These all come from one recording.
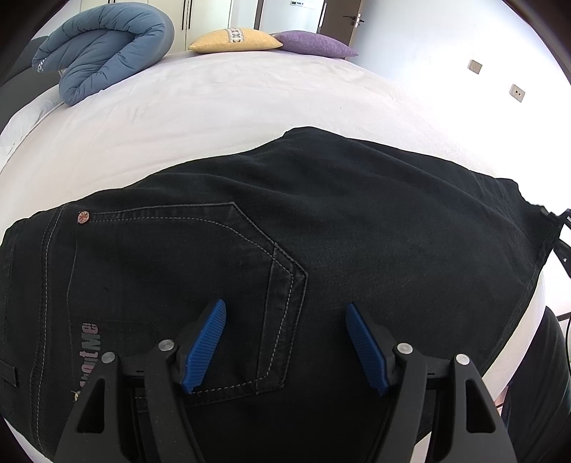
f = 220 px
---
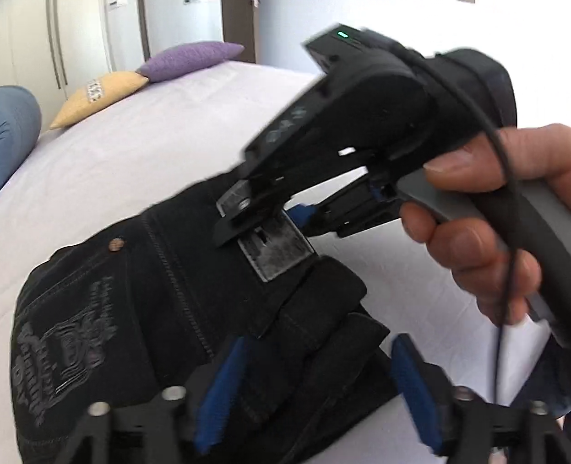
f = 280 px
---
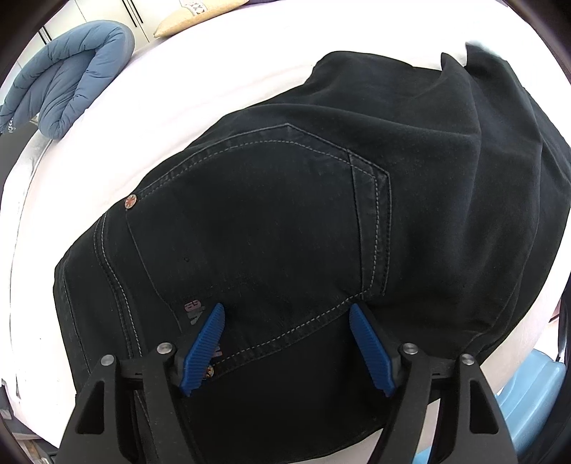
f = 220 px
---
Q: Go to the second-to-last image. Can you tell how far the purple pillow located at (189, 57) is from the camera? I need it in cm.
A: 96.1
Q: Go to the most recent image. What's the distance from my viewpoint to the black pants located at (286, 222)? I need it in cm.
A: 13.1
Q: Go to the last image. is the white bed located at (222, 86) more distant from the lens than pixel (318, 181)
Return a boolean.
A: true
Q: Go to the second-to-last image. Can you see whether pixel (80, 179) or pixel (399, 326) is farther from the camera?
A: pixel (80, 179)
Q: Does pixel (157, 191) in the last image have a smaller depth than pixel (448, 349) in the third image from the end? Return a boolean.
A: false
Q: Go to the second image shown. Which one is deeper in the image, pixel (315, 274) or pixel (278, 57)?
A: pixel (278, 57)
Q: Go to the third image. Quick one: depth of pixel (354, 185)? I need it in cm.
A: 13.2
